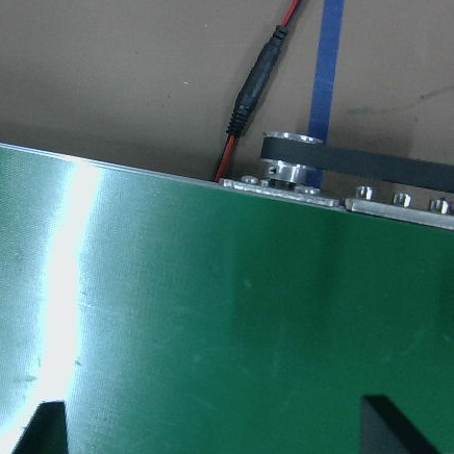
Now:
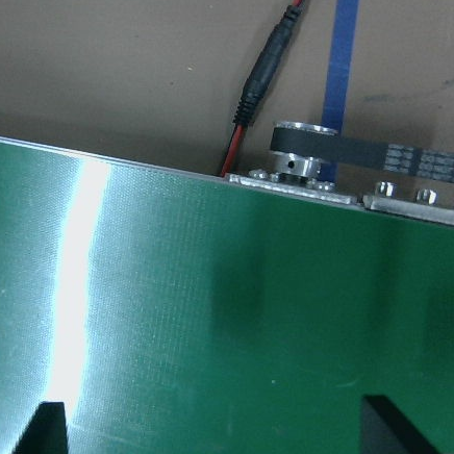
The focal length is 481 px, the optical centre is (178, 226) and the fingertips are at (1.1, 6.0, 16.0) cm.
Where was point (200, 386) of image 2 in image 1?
[192, 382]
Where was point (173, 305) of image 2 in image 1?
[166, 303]
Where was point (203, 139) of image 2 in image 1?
[198, 147]
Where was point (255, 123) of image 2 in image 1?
[247, 133]
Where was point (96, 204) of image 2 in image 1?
[88, 206]
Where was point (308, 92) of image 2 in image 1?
[296, 105]
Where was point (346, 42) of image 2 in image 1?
[330, 59]
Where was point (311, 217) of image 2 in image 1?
[298, 218]
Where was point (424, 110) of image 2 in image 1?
[402, 122]
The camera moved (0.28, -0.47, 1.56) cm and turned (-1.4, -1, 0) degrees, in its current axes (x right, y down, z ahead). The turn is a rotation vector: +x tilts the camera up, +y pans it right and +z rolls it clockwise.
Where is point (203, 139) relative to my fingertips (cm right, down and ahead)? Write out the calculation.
Same point in image 1: (198, 147)
Lens distortion: small
Without the rotation = (198, 147) rotated by (1.4, 1, 0) degrees = (207, 135)
Shift in x = 207 - 203 = 4 px, too small to triangulate
Estimated depth ~ 25.0 cm
Right of the camera = (x - centre x) * depth / focal length = (203 - 178) * 25.0 / 481 = 1.3 cm
Down from the camera = (y - centre y) * depth / focal length = (139 - 226) * 25.0 / 481 = -4.5 cm
Offset = (right, down, depth) - fingertips = (1.3, -4.5, 25.0) - (1.1, 6.0, 16.0) = (0.2, -10.5, 9.0) cm
Between the fingers? no
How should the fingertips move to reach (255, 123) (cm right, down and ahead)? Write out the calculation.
Same point in image 1: (247, 133)
Lens distortion: small
Without the rotation = (247, 133) rotated by (1.4, 1, 0) degrees = (256, 120)
Shift in y = 120 - 123 = -3 px, too small to triangulate
Estimated depth ~ 24.3 cm
Right of the camera = (x - centre x) * depth / focal length = (255 - 178) * 24.3 / 481 = 3.9 cm
Down from the camera = (y - centre y) * depth / focal length = (123 - 226) * 24.3 / 481 = -5.2 cm
Offset = (right, down, depth) - fingertips = (3.9, -5.2, 24.3) - (1.1, 6.0, 16.0) = (2.8, -11.2, 8.3) cm
Between the fingers? no
